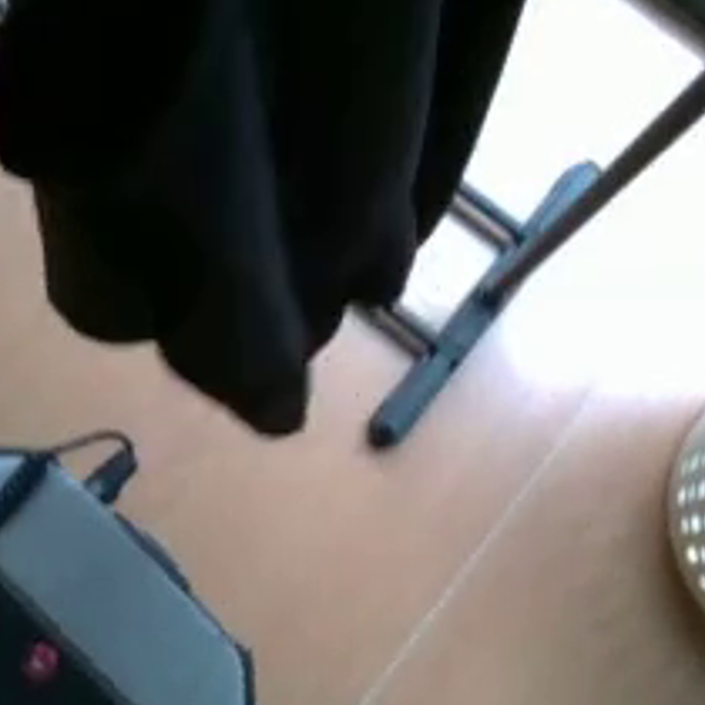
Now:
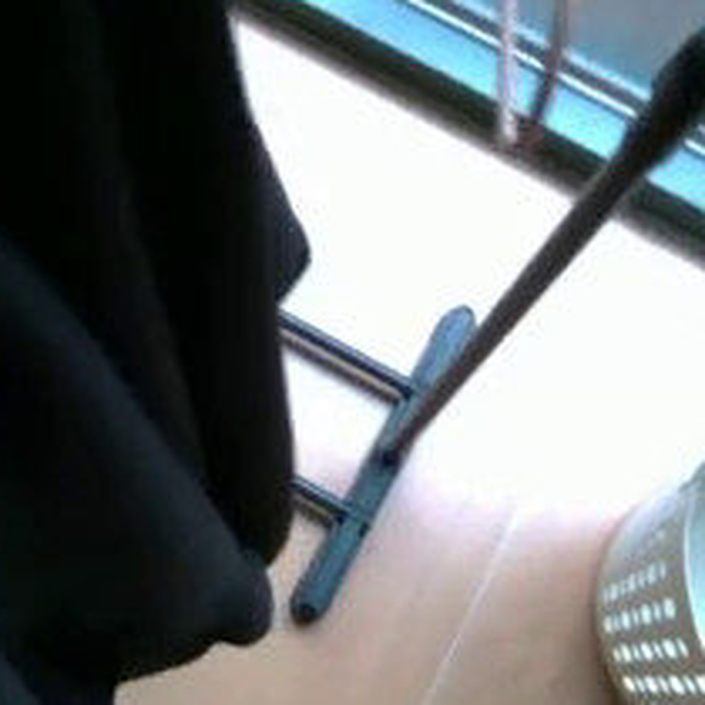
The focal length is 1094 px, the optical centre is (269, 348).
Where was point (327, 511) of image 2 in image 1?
[419, 342]
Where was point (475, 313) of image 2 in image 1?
[598, 165]
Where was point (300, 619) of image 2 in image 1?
[376, 441]
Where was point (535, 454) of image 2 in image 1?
[638, 322]
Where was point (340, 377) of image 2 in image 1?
[459, 217]
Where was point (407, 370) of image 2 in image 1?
[523, 218]
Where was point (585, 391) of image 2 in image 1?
[701, 267]
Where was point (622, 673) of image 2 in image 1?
[687, 543]
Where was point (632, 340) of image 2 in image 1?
out of view
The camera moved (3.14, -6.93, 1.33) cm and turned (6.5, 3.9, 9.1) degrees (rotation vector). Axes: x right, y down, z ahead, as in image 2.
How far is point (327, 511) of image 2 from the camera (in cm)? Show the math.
In image 1: (419, 342)
Lens distortion: small
Without the rotation = (419, 342) rotated by (-6.5, -3.9, -9.1) degrees = (351, 448)
Shift in y = 448 - 511 = -63 px
Pixels from centre = 448 - 348 = 100 px
Depth = (focal length · move down - pixels from centre · move ahead) / shift = (1094 · (-6.93) - 100 · 1.33) / (-63) = (-7581.42 - 133) / (-63) = -7714.42 / (-63) = 122.5 cm
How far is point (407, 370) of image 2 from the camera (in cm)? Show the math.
In image 1: (523, 218)
Lens distortion: small
Without the rotation = (523, 218) rotated by (-6.5, -3.9, -9.1) degrees = (431, 311)
Shift in y = 311 - 370 = -59 px
Pixels from centre = 311 - 348 = -37 px
Depth = (focal length · move down - pixels from centre · move ahead) / shift = (1094 · (-6.93) - (-37) · 1.33) / (-59) = (-7581.42 - (-49.21)) / (-59) = -7532.21 / (-59) = 127.7 cm
